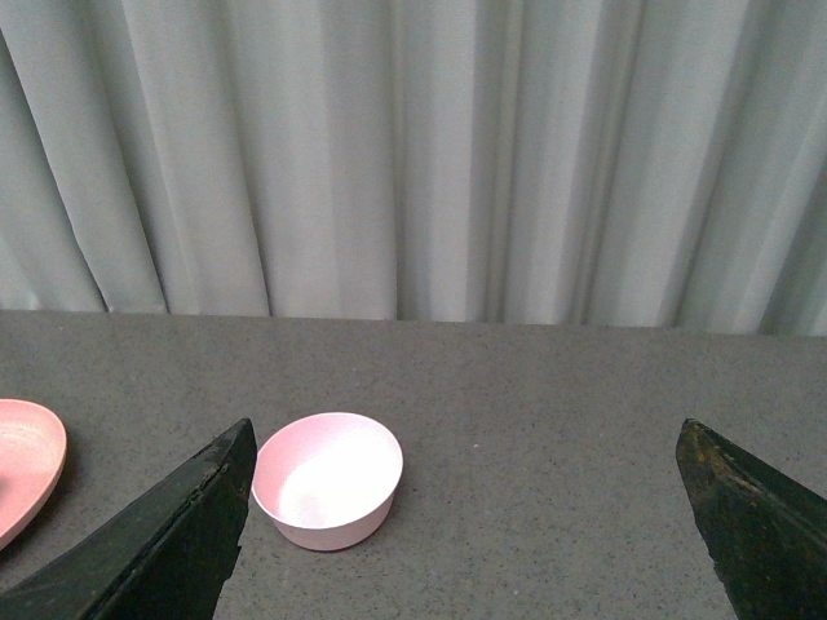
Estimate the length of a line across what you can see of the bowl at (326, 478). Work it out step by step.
Real size ≈ 12.0 cm
Edge pixels: (302, 545), (346, 414)
Size in pixels = √((346 − 302)² + (545 − 414)²) = 138 px
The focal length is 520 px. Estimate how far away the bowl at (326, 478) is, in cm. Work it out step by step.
Distance from the camera = focal length × real size / size in pixels = 520 × 12.0 / 138 = 45.2 cm
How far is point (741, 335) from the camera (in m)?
0.664
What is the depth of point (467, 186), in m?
0.602
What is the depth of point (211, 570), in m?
0.082
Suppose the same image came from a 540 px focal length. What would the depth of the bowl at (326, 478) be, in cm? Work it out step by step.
Distance from the camera = focal length × real size / size in pixels = 540 × 12.0 / 138 = 47.0 cm
